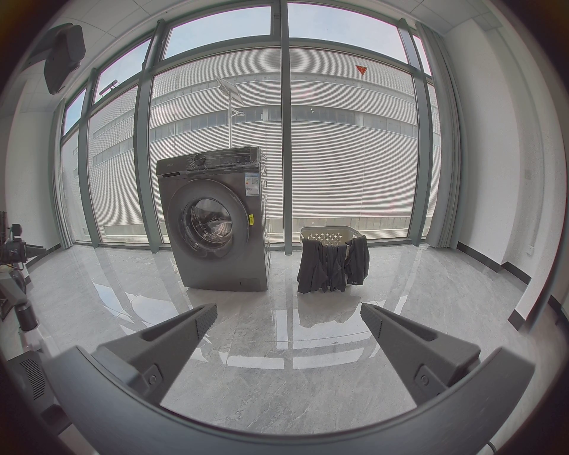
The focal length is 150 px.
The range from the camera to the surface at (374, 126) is 117.6cm.
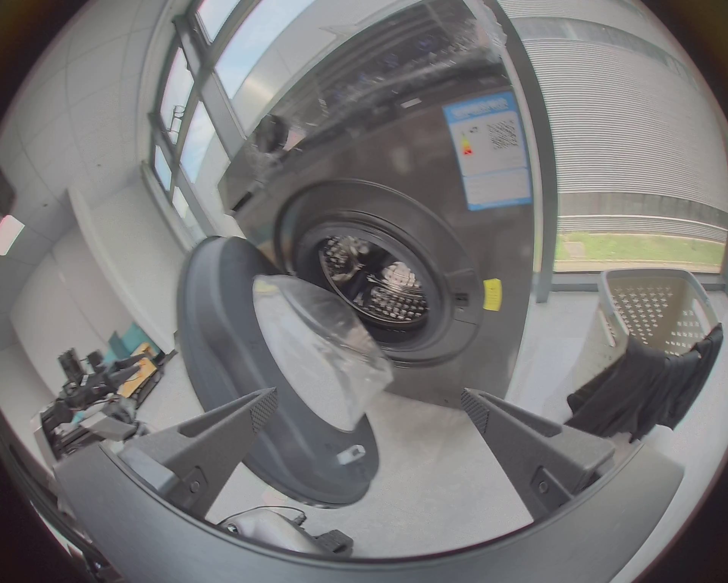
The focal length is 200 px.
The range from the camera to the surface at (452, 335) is 31.8cm.
